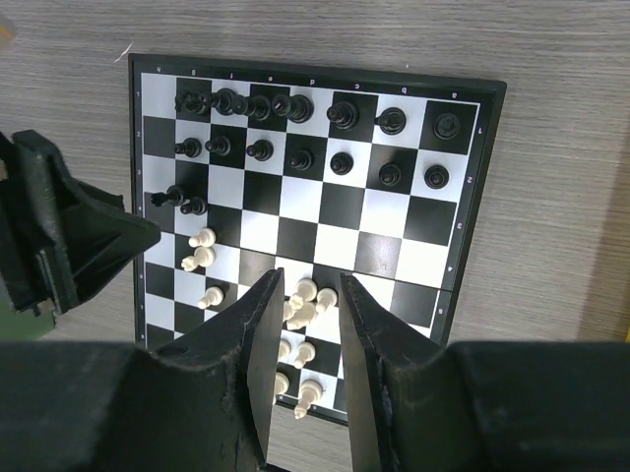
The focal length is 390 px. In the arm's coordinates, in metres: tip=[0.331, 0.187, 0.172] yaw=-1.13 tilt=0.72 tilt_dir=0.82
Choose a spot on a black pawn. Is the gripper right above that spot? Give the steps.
Black pawn: at (261, 149)
Going straight down, the gripper lands at: (372, 222)
Error right in the image ≈ -0.080 m
Error up in the image ≈ 0.050 m
Image right, in the arm's axes = (cos(yaw), sin(yaw)) = (cos(-1.13), sin(-1.13)) = (0.427, -0.904)
Image up, in the arm's axes = (-sin(yaw), cos(yaw)) = (0.904, 0.427)
Move = error right × image right + error up × image up = -0.080 × (0.427, -0.904) + 0.050 × (0.904, 0.427) = (0.011, 0.094) m
Goal = tip + move = (0.331, 0.187) + (0.011, 0.094) = (0.342, 0.281) m
Length of the move = √(0.011² + 0.094²) = 0.095 m
Lined up (within 0.02 m)? 0.095 ≥ 0.02, so no
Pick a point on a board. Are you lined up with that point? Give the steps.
Board: at (318, 223)
Going straight down, the gripper lands at: (372, 222)
Error right in the image ≈ -0.042 m
Error up in the image ≈ -0.004 m
Image right, in the arm's axes = (cos(yaw), sin(yaw)) = (cos(-1.13), sin(-1.13)) = (0.427, -0.904)
Image up, in the arm's axes = (-sin(yaw), cos(yaw)) = (0.904, 0.427)
Move = error right × image right + error up × image up = -0.042 × (0.427, -0.904) + (-0.004) × (0.904, 0.427) = (-0.022, 0.036) m
Goal = tip + move = (0.331, 0.187) + (-0.022, 0.036) = (0.309, 0.223) m
Length of the move = √((-0.022)² + 0.036²) = 0.042 m
Lined up (within 0.02 m)? 0.042 ≥ 0.02, so no
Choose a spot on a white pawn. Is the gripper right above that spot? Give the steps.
White pawn: at (311, 392)
Going straight down, the gripper lands at: (372, 222)
Error right in the image ≈ -0.045 m
Error up in the image ≈ -0.147 m
Image right, in the arm's axes = (cos(yaw), sin(yaw)) = (cos(-1.13), sin(-1.13)) = (0.427, -0.904)
Image up, in the arm's axes = (-sin(yaw), cos(yaw)) = (0.904, 0.427)
Move = error right × image right + error up × image up = -0.045 × (0.427, -0.904) + (-0.147) × (0.904, 0.427) = (-0.152, -0.022) m
Goal = tip + move = (0.331, 0.187) + (-0.152, -0.022) = (0.179, 0.165) m
Length of the move = √((-0.152)² + (-0.022)²) = 0.154 m
Lined up (within 0.02 m)? 0.154 ≥ 0.02, so no
